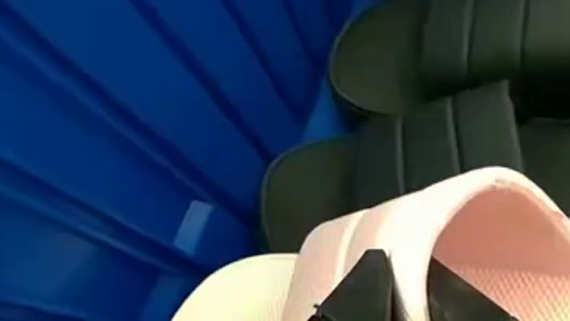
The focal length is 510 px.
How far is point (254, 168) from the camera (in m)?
0.230
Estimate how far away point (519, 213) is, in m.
0.129
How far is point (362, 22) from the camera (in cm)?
25.9
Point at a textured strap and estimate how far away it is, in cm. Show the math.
Pixel: (454, 135)
Opposite edges: (356, 164), (515, 123)
Size in pixels = √((515 − 356)² + (164 − 123)²) = 164 px
Physical size ≈ 6.3 cm
Depth = focal length × physical size / size in pixels = 510 × 6.3 / 164 = 19.6 cm
